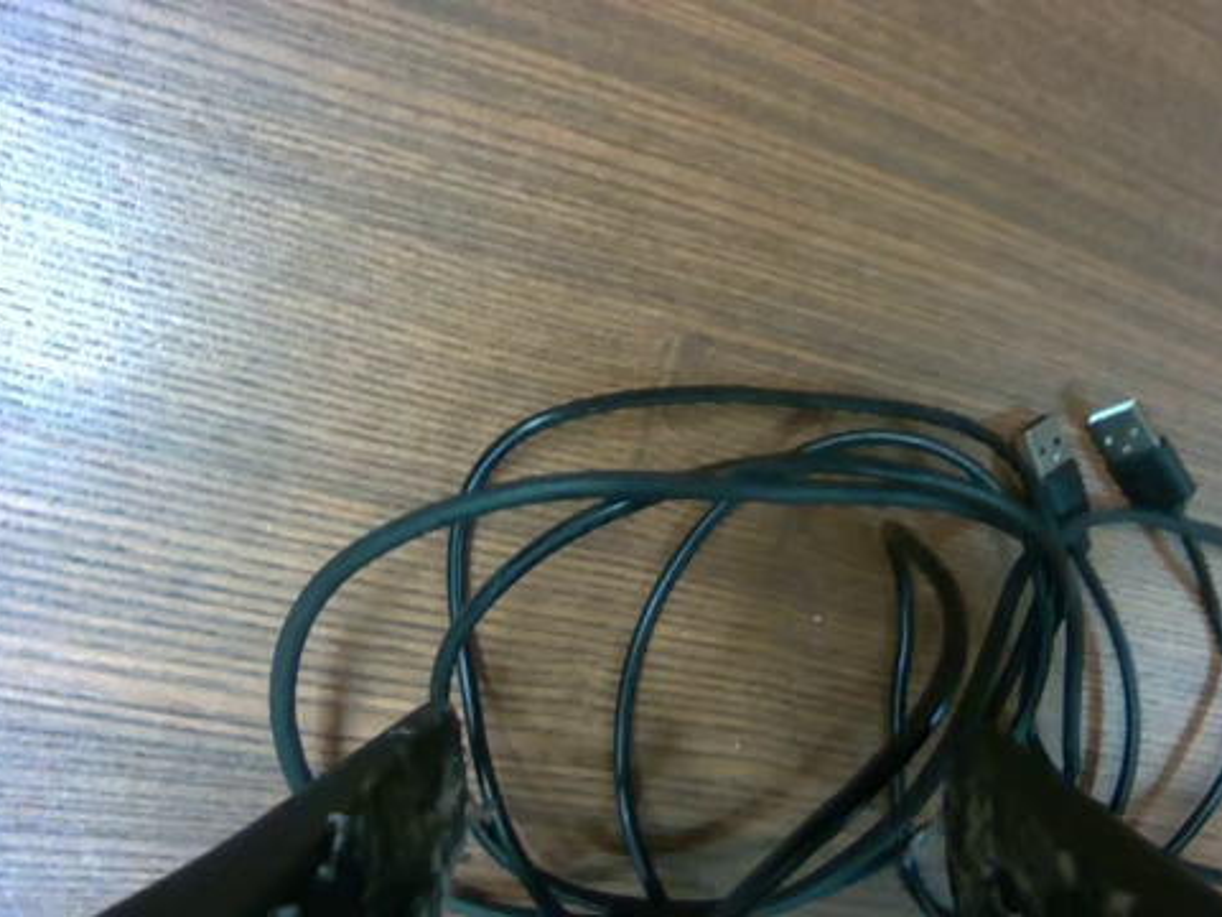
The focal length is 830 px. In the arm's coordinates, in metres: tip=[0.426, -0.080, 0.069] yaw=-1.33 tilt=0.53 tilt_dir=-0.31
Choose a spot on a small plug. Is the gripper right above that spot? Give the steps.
Small plug: pixel (1141, 459)
Spot straight below the gripper: (599, 617)
Gap right in the image: about 0.133 m
Gap up in the image: about 0.034 m
Image right, in the arm's axes = (cos(yaw), sin(yaw)) = (cos(-1.33), sin(-1.33)) = (0.238, -0.971)
Image up, in the arm's axes = (-sin(yaw), cos(yaw)) = (0.971, 0.238)
Move = gap right * image right + gap up * image up = 0.133 * (0.238, -0.971) + 0.034 * (0.971, 0.238) = (0.065, -0.121) m
Target = tip + move = (0.426, -0.080) + (0.065, -0.121) = (0.491, -0.201) m
Distance to move = sqrt(0.065^2 + (-0.121)^2) = 0.137 m
Lined up (within 0.02 m)? 0.137 >= 0.02, so no
